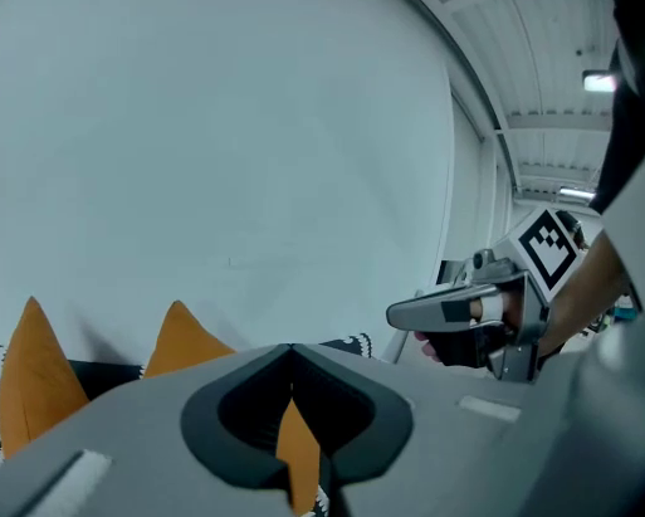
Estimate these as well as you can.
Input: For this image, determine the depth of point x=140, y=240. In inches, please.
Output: 12.0 inches
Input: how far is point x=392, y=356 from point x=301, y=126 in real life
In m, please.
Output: 1.237 metres
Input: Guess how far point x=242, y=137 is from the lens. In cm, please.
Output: 38.7 centimetres
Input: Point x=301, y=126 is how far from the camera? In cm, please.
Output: 46.2 centimetres
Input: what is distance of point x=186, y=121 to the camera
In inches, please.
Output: 12.0 inches
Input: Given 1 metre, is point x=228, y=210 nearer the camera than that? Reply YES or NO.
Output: YES
